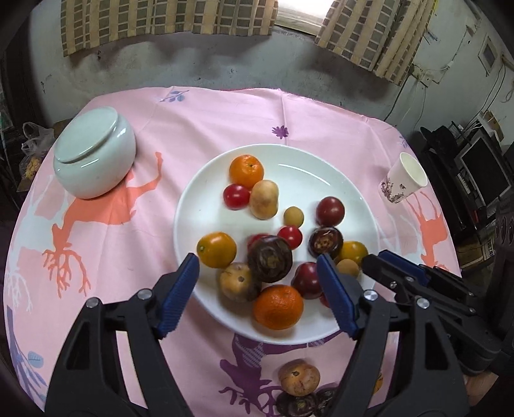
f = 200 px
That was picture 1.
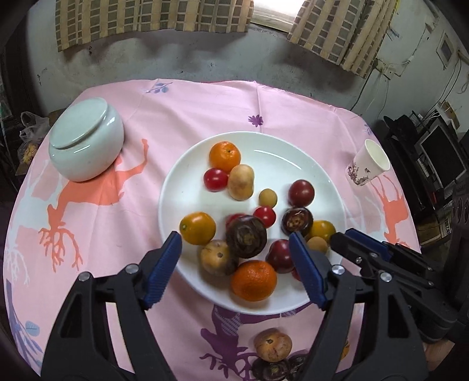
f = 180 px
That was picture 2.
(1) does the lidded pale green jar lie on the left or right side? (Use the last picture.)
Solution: left
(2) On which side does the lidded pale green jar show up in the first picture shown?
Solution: left
